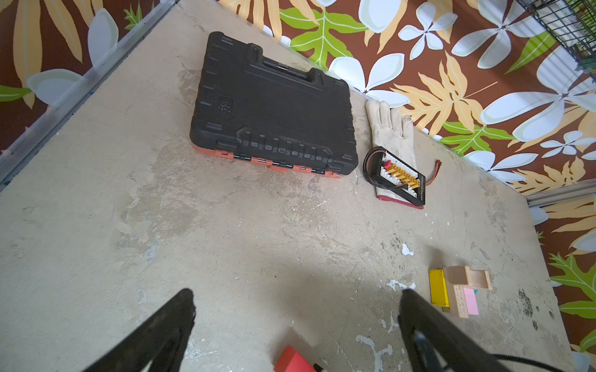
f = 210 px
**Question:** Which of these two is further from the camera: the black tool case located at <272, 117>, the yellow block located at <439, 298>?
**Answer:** yellow block

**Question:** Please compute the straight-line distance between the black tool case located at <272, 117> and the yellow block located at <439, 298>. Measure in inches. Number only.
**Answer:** 16.6

